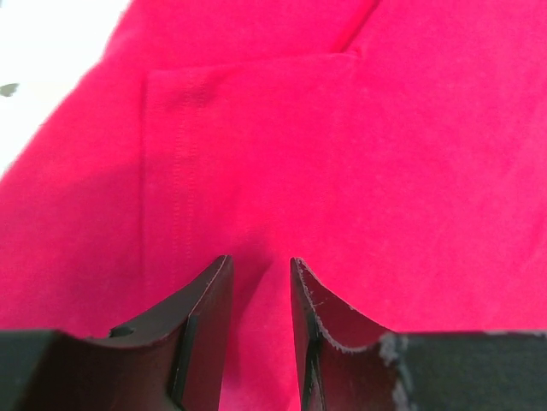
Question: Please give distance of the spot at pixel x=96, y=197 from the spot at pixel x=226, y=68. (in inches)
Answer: Around 3.2in.

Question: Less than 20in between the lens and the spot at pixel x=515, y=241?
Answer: Yes.

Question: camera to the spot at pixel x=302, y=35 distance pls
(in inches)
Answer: Around 6.6in.

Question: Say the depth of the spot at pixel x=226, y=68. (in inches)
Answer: Around 6.1in.

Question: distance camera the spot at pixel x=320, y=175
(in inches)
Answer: Around 7.1in.

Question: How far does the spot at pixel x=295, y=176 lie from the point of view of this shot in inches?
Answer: Around 6.8in.

